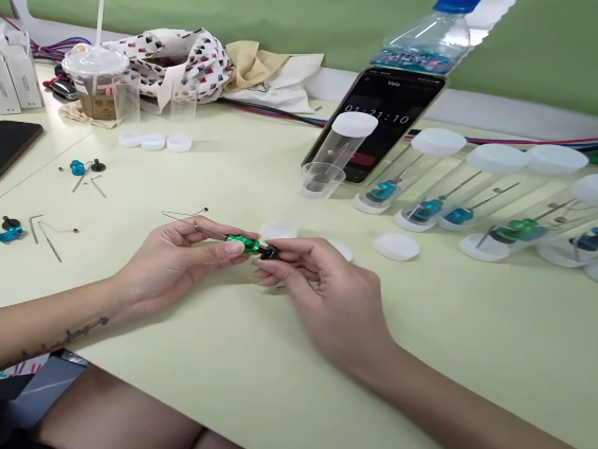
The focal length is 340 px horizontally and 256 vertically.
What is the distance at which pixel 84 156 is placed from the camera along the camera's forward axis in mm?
376

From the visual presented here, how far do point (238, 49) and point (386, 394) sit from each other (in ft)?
1.835

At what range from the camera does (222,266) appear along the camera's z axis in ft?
1.080

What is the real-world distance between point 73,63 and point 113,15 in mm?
235

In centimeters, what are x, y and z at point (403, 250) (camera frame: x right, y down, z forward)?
(9.0, 3.0, 41.5)

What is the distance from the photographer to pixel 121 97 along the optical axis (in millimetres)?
414

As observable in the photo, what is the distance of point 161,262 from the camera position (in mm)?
261

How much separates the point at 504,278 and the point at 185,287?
30.1cm

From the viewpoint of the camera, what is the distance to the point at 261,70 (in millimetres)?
497

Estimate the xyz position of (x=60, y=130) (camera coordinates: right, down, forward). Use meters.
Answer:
(-0.328, -0.181, 0.395)

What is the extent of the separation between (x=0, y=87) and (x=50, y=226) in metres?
0.314

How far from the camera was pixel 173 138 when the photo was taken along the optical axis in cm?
43.1

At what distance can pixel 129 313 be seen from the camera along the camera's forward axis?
253 millimetres

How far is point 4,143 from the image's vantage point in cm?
43.1

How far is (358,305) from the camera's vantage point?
278 millimetres

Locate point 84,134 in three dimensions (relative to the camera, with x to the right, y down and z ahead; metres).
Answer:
(-0.292, -0.171, 0.405)
